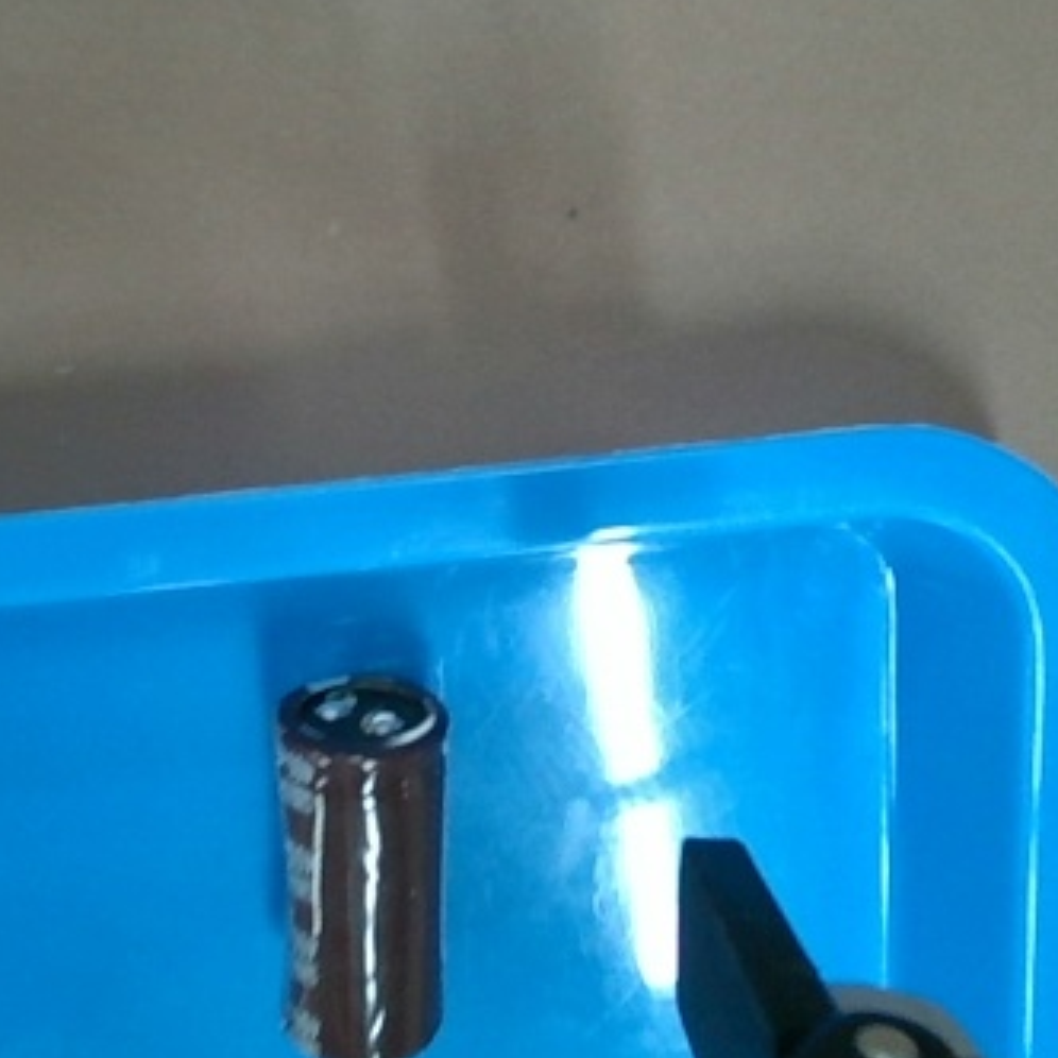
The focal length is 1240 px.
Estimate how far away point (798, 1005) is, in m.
0.115
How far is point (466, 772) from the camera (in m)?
0.228
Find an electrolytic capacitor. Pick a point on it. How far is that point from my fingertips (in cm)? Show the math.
Where the fingertips would meet: at (315, 904), depth ≈ 16.4 cm
Electrolytic capacitor: at (364, 871), depth ≈ 20.1 cm
Ahead = object depth - fingertip depth = 20.1 - 16.4 = 3.7 cm
Right of the fingertips ≈ 0.6 cm
Down from the fingertips ≈ 0.9 cm
Distance = √(ahead² + right² + down²) = √(3.7² + 0.6² + 0.9²) = 3.9 cm
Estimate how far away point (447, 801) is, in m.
0.229
